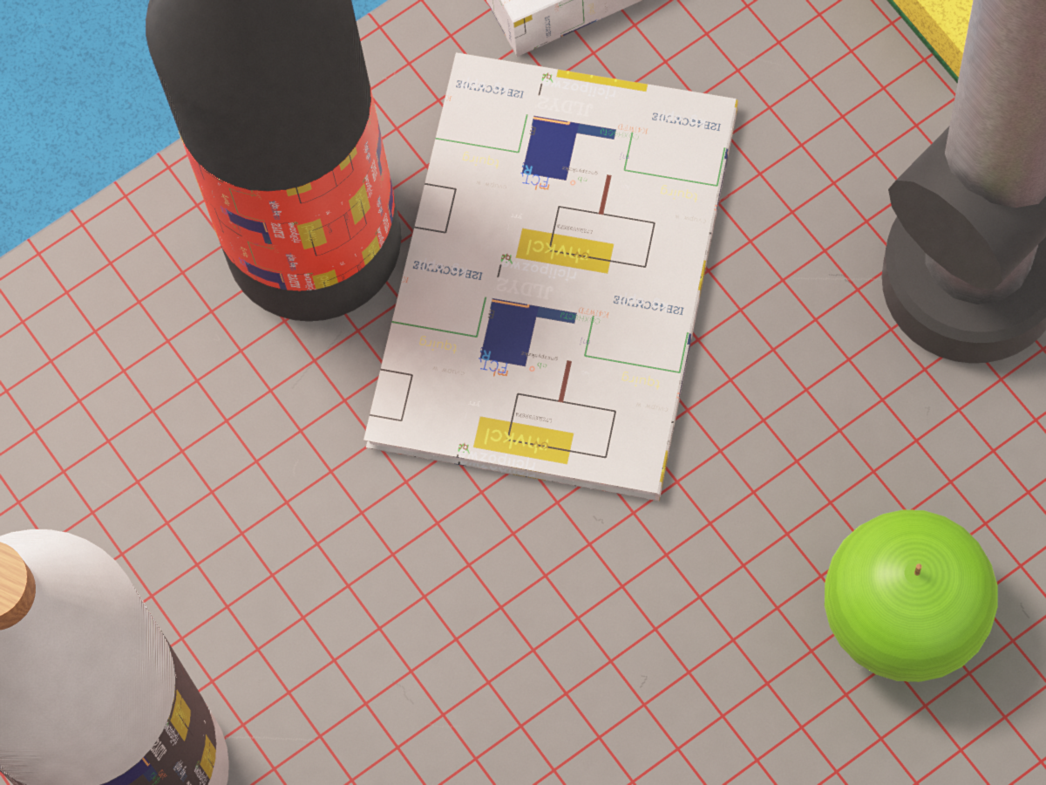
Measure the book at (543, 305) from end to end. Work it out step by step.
Physical span ≈ 21.0 cm
Opposite edges: (510, 474), (590, 75)
Span in the image = √((590 - 510)² + (474 - 75)²) = 407 px
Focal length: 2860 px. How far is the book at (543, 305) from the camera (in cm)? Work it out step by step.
Depth = focal length · physical span / span in the image = 2860 · 21.0 / 407 = 147.6 cm
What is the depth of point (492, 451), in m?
1.364
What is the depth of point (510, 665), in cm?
134.0
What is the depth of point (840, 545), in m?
1.307
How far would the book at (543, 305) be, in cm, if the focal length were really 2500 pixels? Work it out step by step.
Depth = focal length · physical span / span in the image = 2500 · 21.0 / 407 = 129.0 cm
